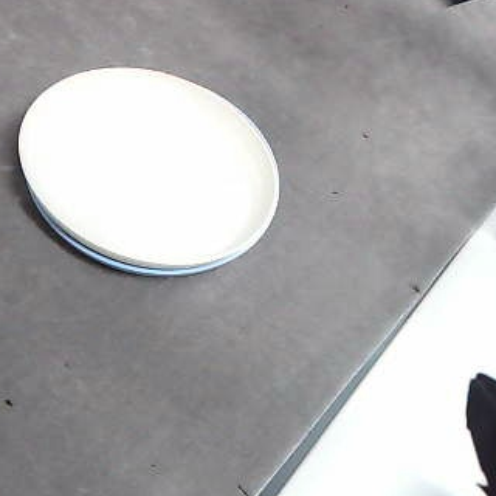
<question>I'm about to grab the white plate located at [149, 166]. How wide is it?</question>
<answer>About 20.1 cm.</answer>
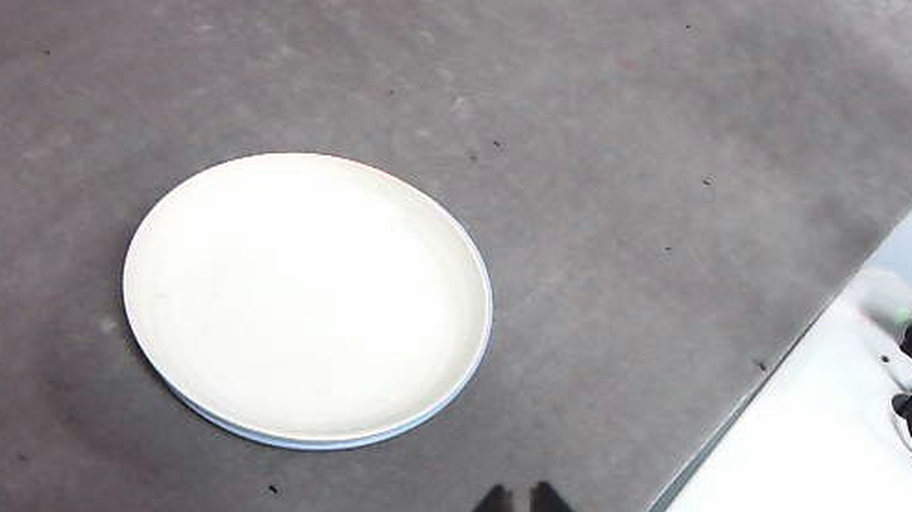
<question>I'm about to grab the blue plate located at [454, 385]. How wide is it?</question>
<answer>About 21.0 cm.</answer>
